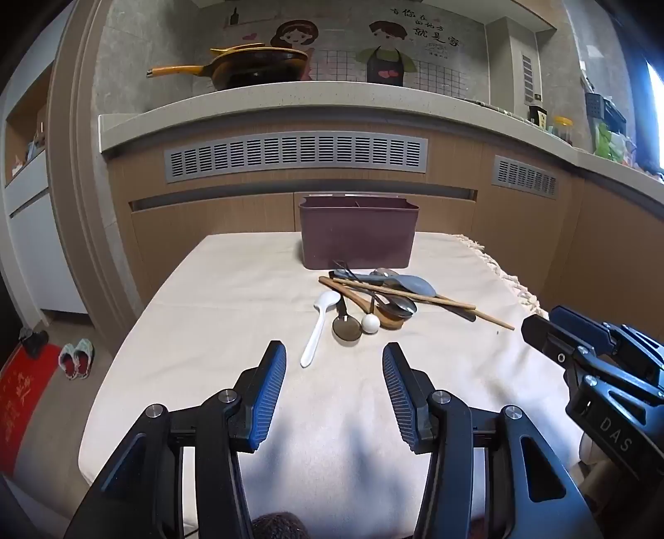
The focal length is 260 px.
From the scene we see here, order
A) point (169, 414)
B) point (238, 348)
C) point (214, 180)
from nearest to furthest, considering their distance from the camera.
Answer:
point (169, 414), point (238, 348), point (214, 180)

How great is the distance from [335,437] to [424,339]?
6.03 inches

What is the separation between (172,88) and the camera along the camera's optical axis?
1.973 feet

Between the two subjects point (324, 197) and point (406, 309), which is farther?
point (324, 197)

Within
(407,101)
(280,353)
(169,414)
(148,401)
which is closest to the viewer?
(169,414)

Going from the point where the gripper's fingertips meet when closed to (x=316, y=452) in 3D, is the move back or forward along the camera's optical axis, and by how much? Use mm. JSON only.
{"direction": "forward", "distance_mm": 36}

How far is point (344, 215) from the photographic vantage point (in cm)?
36.6

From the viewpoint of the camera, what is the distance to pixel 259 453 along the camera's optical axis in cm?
16.1

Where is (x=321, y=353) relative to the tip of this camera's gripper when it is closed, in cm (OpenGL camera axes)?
(-1.2, -4.3, -13.0)

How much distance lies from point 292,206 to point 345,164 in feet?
0.48

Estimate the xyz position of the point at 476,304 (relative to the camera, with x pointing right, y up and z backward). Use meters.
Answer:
(0.207, -0.036, -0.328)

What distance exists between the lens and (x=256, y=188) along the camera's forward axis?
509 mm

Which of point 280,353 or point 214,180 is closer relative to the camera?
point 280,353

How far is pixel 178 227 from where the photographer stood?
0.53 meters

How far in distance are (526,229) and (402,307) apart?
577 millimetres

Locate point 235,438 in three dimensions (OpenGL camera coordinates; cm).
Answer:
(-2.9, -4.7, -6.1)

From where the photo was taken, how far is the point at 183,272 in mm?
392

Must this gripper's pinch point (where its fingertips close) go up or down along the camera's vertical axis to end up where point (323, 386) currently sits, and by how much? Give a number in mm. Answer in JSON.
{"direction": "down", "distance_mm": 65}

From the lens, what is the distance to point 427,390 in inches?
3.23

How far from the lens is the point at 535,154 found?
471mm

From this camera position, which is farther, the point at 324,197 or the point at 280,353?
the point at 324,197

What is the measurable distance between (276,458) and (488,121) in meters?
0.69

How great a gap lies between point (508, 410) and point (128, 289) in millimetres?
806

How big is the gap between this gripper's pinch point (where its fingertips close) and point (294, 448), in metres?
0.11

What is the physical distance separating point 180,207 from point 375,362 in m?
0.54

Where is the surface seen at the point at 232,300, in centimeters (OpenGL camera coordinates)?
(-13.9, -2.9, -33.2)

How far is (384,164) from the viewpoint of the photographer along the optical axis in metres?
0.50
